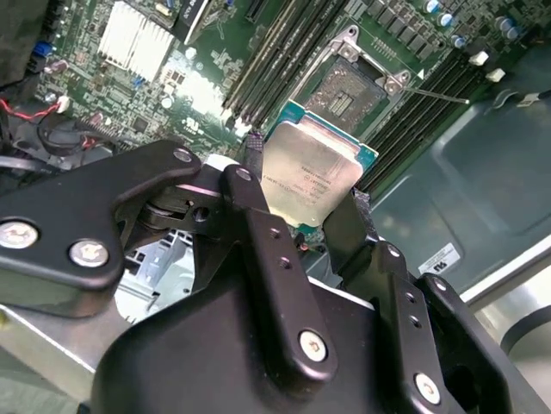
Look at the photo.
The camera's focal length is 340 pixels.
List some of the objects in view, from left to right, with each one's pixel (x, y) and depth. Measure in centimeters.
red wire: [89, 142], 30.3 cm
silver heat sink: [130, 41], 25.2 cm
green motherboard: [227, 70], 27.1 cm
black memory slot: [279, 30], 25.3 cm
black memory slot: [291, 74], 27.0 cm
black memory slot: [300, 33], 25.3 cm
metal CPU socket: [345, 95], 28.0 cm

